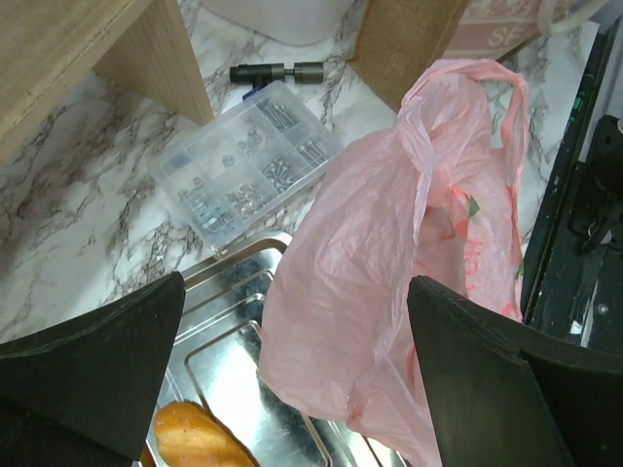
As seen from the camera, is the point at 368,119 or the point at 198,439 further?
the point at 368,119

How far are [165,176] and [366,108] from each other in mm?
285

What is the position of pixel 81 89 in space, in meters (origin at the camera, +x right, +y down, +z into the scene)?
(-0.322, -0.206, 0.520)

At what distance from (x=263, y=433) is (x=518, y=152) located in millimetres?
383

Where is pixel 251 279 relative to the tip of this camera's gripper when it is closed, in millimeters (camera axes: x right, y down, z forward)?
(-67, 30, 300)

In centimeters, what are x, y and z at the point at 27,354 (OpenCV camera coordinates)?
(-5.4, 2.2, 7.1)

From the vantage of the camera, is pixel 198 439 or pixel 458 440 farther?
pixel 198 439

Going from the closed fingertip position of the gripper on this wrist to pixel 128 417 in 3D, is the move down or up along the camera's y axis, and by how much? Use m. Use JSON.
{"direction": "down", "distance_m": 0.030}

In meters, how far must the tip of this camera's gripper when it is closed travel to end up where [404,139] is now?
0.150

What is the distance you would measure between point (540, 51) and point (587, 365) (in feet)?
2.224

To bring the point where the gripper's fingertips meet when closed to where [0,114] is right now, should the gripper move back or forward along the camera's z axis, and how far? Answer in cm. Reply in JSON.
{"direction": "forward", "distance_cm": 11.0}

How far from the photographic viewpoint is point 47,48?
279 mm

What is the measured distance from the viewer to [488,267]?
0.332m

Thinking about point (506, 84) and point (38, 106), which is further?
point (506, 84)

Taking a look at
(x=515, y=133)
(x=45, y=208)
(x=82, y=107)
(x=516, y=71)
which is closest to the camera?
(x=515, y=133)

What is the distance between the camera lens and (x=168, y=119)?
0.512 meters

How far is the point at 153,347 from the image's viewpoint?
11.8 cm

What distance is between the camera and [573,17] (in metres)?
0.425

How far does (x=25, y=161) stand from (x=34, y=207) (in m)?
0.068

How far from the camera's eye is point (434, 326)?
117 millimetres

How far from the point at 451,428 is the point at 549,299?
437mm

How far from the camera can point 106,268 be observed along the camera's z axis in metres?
0.445

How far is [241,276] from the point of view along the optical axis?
0.449 meters

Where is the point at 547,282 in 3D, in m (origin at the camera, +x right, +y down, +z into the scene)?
(0.289, 0.055, 0.468)

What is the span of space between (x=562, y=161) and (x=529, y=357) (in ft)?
1.852

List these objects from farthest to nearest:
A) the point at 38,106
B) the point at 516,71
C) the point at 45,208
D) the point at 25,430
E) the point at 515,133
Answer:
the point at 516,71 → the point at 45,208 → the point at 515,133 → the point at 38,106 → the point at 25,430

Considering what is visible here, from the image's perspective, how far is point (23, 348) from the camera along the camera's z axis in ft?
0.254
